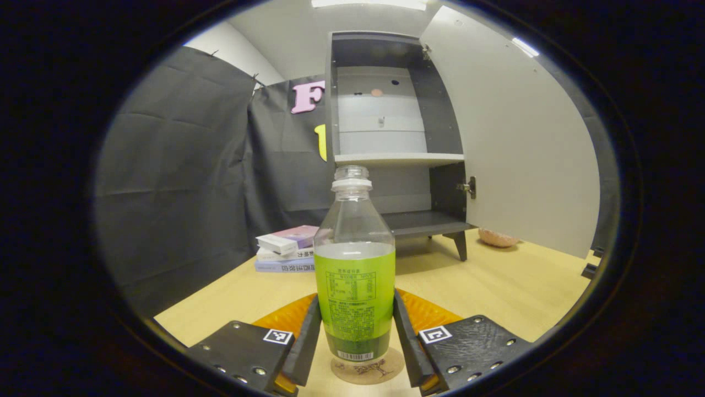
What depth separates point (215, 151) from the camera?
78.1 cm

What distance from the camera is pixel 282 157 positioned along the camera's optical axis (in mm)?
1038

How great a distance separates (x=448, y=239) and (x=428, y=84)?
0.733m

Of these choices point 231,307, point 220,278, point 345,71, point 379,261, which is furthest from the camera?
point 345,71

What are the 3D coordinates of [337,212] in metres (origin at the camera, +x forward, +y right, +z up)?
(0.125, -0.010, -0.009)

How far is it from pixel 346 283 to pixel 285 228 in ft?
3.304

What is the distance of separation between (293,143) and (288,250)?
0.836 meters

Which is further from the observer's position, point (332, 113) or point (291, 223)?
point (291, 223)

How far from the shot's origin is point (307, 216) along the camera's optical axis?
100.7cm

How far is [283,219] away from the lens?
1.015 m

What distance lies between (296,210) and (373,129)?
674 mm

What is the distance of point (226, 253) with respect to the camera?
77.7cm

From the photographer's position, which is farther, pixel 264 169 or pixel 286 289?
pixel 264 169

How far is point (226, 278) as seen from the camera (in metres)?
0.399

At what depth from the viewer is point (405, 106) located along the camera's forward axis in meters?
0.666

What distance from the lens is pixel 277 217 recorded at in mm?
1017

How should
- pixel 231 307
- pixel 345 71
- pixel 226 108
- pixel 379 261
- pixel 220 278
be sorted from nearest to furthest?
pixel 379 261 → pixel 231 307 → pixel 220 278 → pixel 345 71 → pixel 226 108

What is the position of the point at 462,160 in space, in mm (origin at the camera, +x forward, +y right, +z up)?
(402, 302, 124)

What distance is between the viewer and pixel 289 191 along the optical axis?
1.017m

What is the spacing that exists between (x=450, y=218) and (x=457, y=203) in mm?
56

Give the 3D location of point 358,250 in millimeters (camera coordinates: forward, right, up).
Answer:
(107, 4, -36)

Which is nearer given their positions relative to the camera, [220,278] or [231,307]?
[231,307]

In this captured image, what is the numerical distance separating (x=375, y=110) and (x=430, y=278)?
741 mm
